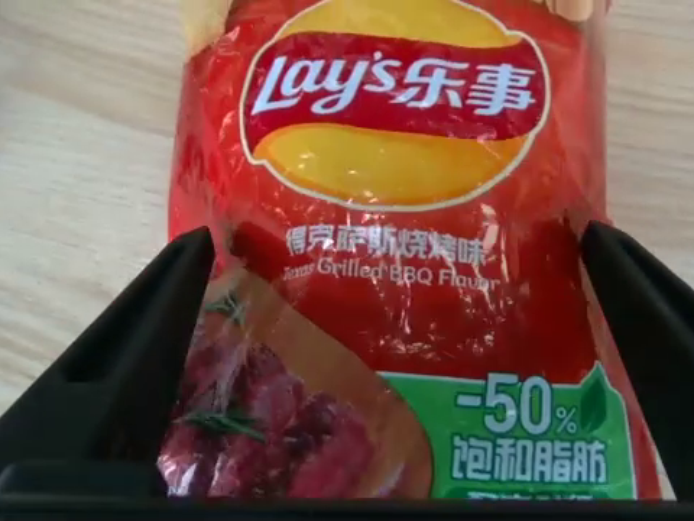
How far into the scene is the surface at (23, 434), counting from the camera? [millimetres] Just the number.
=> 67
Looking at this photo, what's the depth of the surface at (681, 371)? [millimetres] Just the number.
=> 80
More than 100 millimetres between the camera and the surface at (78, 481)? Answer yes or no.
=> No.
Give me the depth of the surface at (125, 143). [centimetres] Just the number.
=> 21.9
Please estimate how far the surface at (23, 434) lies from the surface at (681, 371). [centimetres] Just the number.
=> 10.5
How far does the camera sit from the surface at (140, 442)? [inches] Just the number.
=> 3.2
